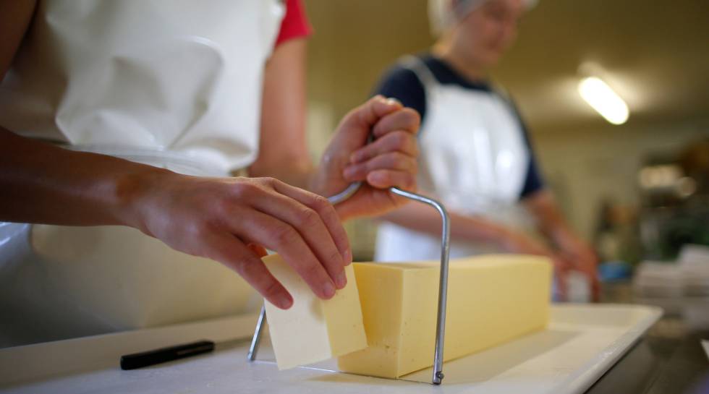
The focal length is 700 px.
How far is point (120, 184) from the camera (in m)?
0.626
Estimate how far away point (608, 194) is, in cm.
671.0
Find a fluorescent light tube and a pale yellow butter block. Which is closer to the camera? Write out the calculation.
Fluorescent light tube: at (603, 100), depth ≈ 453.6 cm
Pale yellow butter block: at (469, 309), depth ≈ 83.1 cm
Comparison: 83.1 < 453.6
Closer: pale yellow butter block
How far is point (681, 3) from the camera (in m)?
3.301
